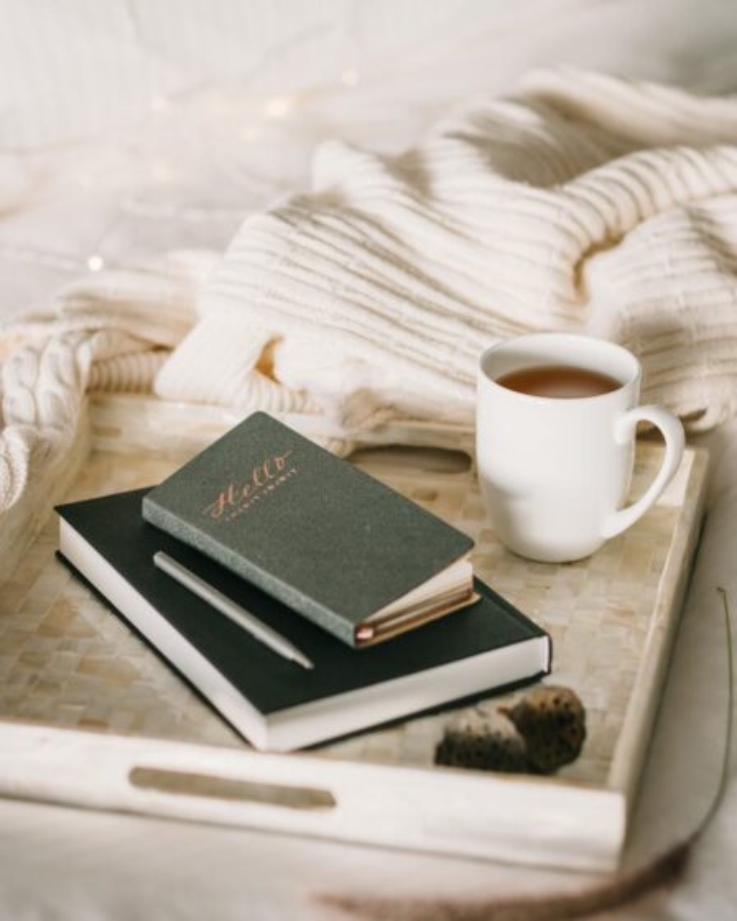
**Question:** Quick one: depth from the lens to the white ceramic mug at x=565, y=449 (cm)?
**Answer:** 102.2

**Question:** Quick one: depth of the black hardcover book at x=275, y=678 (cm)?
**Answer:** 92.1

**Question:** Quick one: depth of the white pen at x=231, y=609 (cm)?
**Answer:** 96.1

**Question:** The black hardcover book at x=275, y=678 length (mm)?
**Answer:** 222

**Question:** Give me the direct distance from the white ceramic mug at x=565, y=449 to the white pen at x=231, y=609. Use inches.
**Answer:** 7.3

